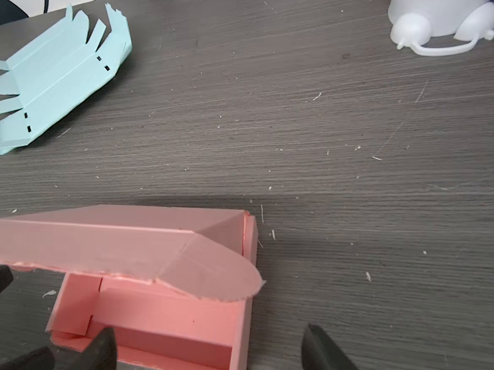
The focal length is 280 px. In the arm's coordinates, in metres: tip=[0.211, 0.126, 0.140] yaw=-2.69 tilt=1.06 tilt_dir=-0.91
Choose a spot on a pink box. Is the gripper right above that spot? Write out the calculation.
Pink box: at (163, 278)
Spot straight below the gripper: (279, 355)
Error right in the image ≈ -0.013 m
Error up in the image ≈ 0.016 m
Image right, in the arm's axes = (cos(yaw), sin(yaw)) = (cos(-2.69), sin(-2.69)) = (-0.900, -0.436)
Image up, in the arm's axes = (-sin(yaw), cos(yaw)) = (0.436, -0.900)
Move = error right × image right + error up × image up = -0.013 × (-0.900, -0.436) + 0.016 × (0.436, -0.900) = (0.019, -0.009) m
Target = tip + move = (0.211, 0.126) + (0.019, -0.009) = (0.230, 0.117) m
Distance to move = √(0.019² + (-0.009)²) = 0.021 m
Lined up (within 0.02 m)? 0.021 ≥ 0.02, so no
